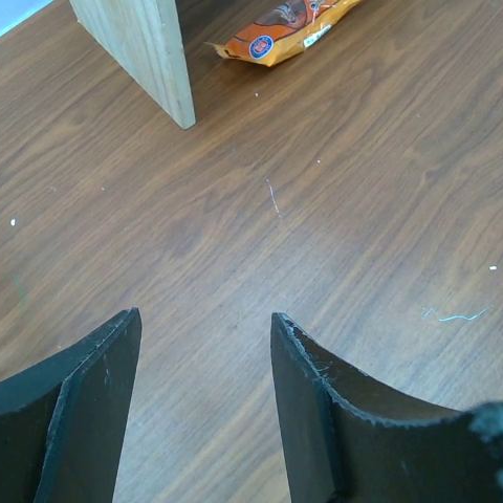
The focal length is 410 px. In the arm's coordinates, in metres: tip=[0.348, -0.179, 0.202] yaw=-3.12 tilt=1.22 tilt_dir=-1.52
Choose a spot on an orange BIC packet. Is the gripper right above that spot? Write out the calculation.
Orange BIC packet: at (281, 34)
Where the gripper would land: (233, 373)
Gap right in the picture: about 0.053 m
Gap up in the picture: about 0.317 m
Picture right, in the arm's axes = (cos(yaw), sin(yaw)) = (cos(-3.12), sin(-3.12)) = (-1.000, -0.022)
Picture up, in the arm's axes = (-sin(yaw), cos(yaw)) = (0.022, -1.000)
Move = gap right * picture right + gap up * picture up = 0.053 * (-1.000, -0.022) + 0.317 * (0.022, -1.000) = (-0.046, -0.318) m
New position = tip + move = (0.348, -0.179) + (-0.046, -0.318) = (0.302, -0.497) m
Length of the move = sqrt((-0.046)^2 + (-0.318)^2) = 0.321 m
Lined up (within 0.02 m)? 0.321 >= 0.02, so no
